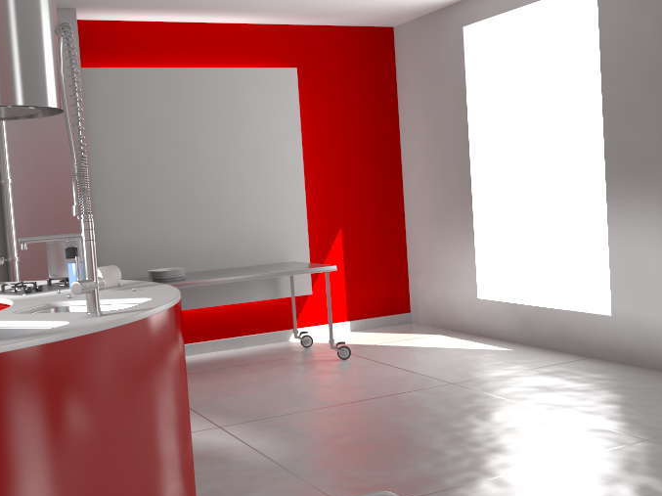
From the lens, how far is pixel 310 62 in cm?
722

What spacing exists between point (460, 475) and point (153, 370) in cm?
153

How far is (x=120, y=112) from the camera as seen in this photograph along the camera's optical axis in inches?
245

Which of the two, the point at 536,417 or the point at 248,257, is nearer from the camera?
the point at 536,417

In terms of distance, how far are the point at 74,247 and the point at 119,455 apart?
55.2 inches

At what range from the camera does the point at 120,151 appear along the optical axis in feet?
20.4

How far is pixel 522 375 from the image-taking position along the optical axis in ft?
17.7

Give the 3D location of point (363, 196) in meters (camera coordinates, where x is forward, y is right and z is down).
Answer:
(7.49, 0.28, -0.45)

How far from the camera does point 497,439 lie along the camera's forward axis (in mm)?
4093

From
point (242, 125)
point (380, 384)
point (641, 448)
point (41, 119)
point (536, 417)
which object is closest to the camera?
point (641, 448)

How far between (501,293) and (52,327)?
4872 mm

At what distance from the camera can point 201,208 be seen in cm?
651

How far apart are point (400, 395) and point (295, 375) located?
988 mm

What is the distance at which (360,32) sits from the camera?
24.4 ft

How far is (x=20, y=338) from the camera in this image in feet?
7.49

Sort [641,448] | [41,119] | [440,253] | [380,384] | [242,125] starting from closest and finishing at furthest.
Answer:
1. [641,448]
2. [380,384]
3. [41,119]
4. [242,125]
5. [440,253]

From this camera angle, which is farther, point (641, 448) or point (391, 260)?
point (391, 260)

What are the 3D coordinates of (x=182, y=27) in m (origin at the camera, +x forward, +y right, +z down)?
(6.71, -1.16, -1.71)

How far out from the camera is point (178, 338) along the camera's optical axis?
2.99 m

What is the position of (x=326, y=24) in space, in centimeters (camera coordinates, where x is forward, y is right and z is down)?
(726, -4, -187)

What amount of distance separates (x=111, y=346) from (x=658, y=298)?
3772mm

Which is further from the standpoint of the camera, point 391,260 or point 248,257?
point 391,260

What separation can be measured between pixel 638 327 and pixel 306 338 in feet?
8.29
